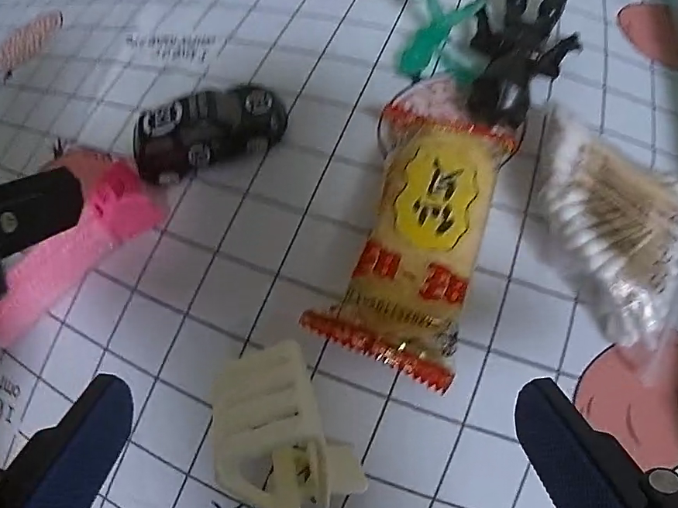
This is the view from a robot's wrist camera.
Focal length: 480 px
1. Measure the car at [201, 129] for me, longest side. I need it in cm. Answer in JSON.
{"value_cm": 7}
